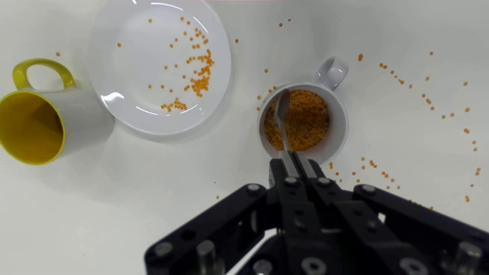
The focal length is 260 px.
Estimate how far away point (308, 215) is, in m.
0.094
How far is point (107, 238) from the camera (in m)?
0.411
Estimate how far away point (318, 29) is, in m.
0.324
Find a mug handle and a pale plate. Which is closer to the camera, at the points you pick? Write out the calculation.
Mug handle: pixel (19, 73), depth: about 27.9 cm
Pale plate: pixel (126, 67), depth: about 34.8 cm
Compare the depths: 27.9 < 34.8
Closer to the camera: mug handle
